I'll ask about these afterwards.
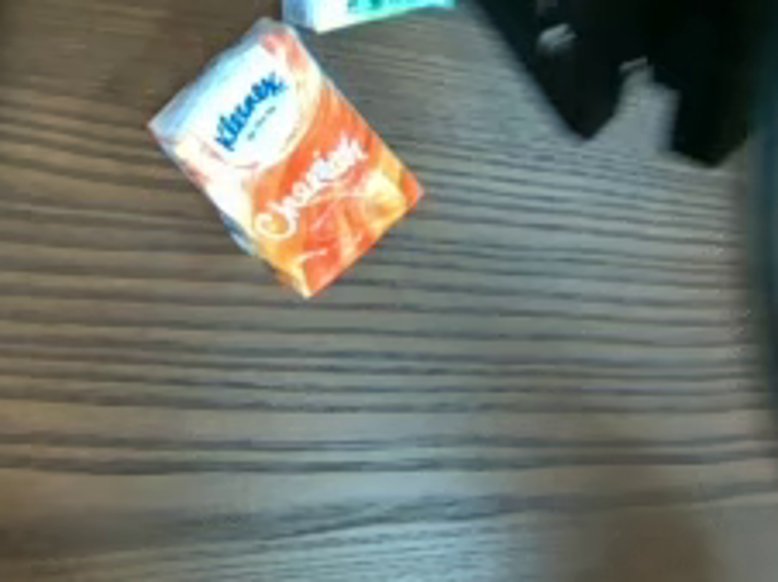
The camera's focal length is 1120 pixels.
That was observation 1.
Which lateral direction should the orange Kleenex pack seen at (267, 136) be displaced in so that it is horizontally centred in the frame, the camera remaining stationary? right
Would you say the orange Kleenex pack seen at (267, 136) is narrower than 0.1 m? yes
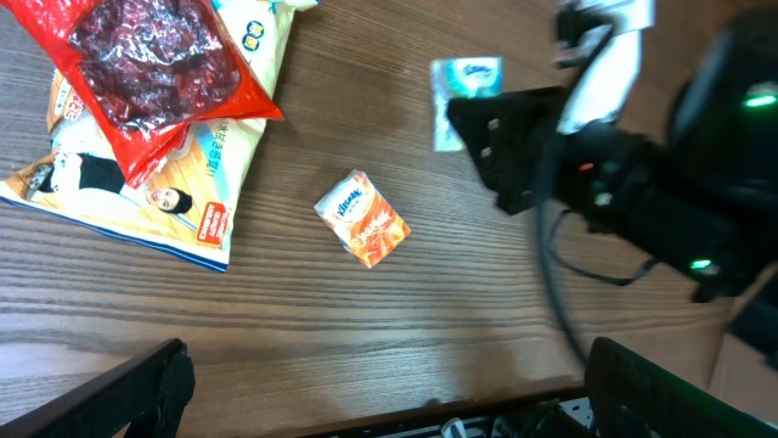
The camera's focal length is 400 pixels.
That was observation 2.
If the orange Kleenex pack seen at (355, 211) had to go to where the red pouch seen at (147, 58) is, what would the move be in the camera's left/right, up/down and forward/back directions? 0.110 m to the left, then 0.084 m up, then 0.107 m back
